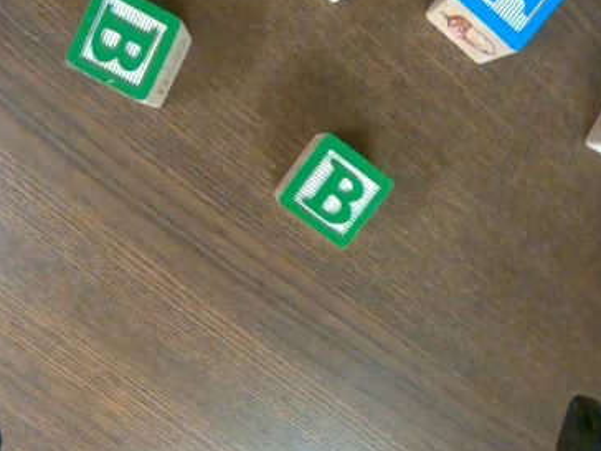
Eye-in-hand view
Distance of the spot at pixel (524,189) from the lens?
0.227 metres
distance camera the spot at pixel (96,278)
0.218 metres
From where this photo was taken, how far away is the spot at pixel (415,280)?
0.229 metres
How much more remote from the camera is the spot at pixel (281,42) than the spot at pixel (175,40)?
0.030 metres
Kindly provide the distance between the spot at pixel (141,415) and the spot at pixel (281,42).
0.168 metres
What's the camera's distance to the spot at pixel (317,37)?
0.211 metres
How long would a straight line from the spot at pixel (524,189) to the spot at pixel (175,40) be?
0.149 metres
